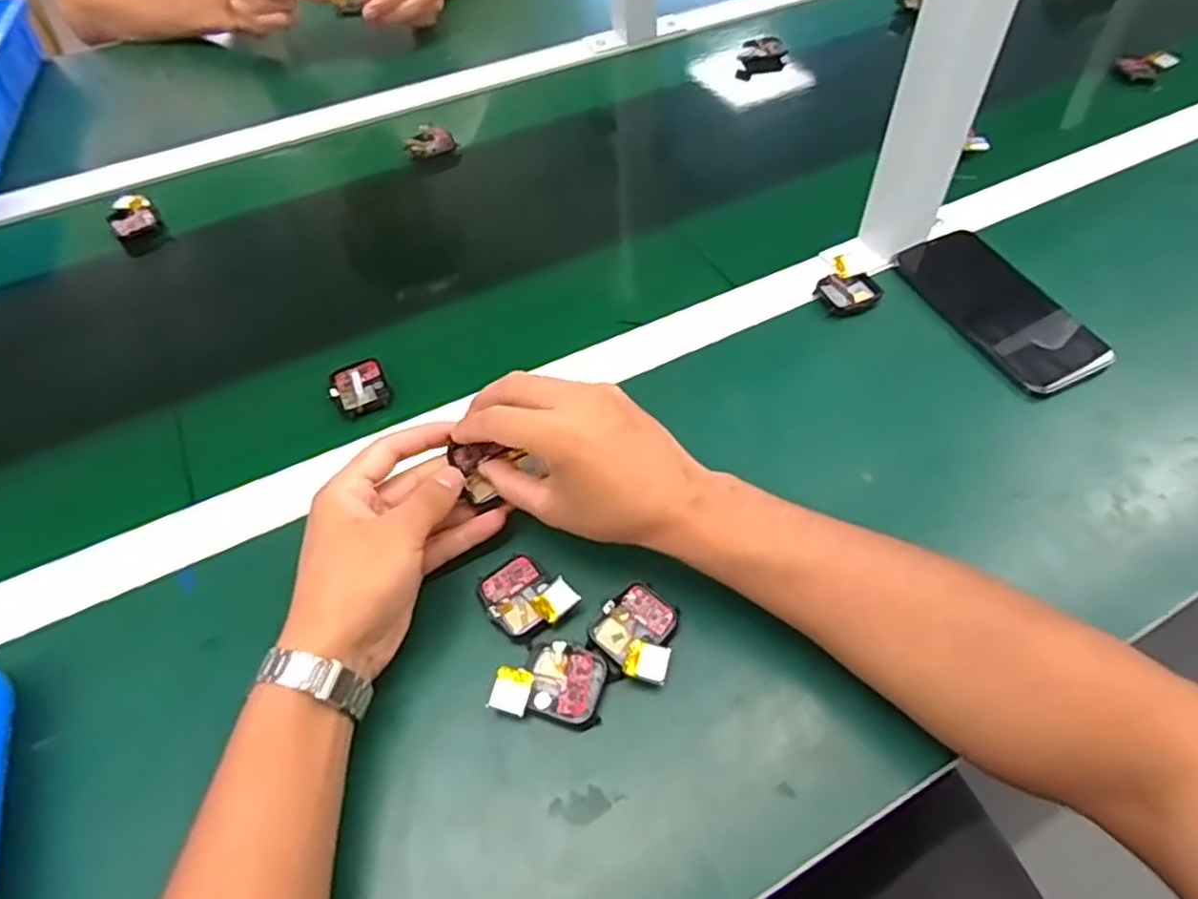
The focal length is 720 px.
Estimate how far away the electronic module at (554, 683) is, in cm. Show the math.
Opposite edges: (496, 670), (600, 699)
Real span ~ 5.7 cm
Apparent span = sqrt((600 - 496)**2 + (699 - 670)**2) = 108 px
Depth = focal length * real span / apparent span = 720 * 5.7 / 108 = 38.0 cm
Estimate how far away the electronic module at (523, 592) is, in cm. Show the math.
Opposite edges: (496, 625), (563, 578)
Real span ~ 4.7 cm
Apparent span = sqrt((563 - 496)**2 + (625 - 578)**2) = 82 px
Depth = focal length * real span / apparent span = 720 * 4.7 / 82 = 41.3 cm
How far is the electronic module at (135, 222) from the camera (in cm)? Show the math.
Opposite edges: (107, 220), (163, 220)
Real span ~ 4.9 cm
Apparent span = 163 - 107 = 56 px
Depth = focal length * real span / apparent span = 720 * 4.9 / 56 = 63.0 cm
